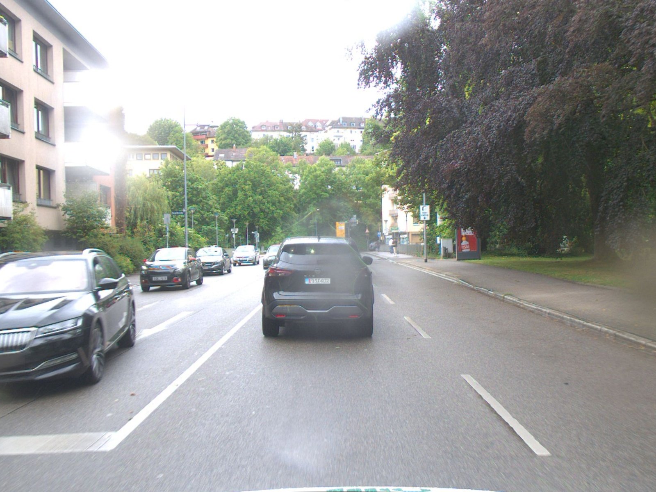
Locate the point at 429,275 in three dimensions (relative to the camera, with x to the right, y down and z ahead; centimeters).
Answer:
(451, 125, 2937)

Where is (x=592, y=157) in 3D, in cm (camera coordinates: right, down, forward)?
(976, -310, 2416)

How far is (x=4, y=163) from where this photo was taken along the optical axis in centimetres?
2636

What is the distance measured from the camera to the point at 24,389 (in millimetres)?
6964

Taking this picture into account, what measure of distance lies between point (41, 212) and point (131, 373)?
23576 millimetres

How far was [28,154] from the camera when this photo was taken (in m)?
27.7

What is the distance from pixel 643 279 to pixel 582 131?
681 cm

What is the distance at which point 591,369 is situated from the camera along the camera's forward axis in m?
8.23

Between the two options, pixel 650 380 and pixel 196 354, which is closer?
pixel 650 380

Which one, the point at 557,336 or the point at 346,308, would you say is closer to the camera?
the point at 346,308

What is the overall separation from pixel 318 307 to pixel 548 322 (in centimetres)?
543

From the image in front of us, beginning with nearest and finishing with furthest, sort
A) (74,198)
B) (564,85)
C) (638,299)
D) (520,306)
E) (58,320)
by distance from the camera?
(58,320) → (638,299) → (520,306) → (564,85) → (74,198)

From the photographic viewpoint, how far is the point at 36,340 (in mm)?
7228

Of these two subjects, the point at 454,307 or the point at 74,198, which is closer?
the point at 454,307

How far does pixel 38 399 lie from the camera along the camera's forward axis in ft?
23.0

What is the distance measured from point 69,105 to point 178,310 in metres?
19.9

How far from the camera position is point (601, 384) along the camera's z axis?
729 centimetres

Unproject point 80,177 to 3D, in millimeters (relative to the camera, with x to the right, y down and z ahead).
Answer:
(-13591, -3594, 36643)

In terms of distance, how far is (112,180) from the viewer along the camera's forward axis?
4048 centimetres

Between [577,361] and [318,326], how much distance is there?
3.69 meters

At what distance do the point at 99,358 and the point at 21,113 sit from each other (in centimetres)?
2319

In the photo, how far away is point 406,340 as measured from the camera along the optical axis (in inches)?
407

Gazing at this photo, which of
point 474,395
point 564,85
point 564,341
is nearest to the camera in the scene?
point 474,395
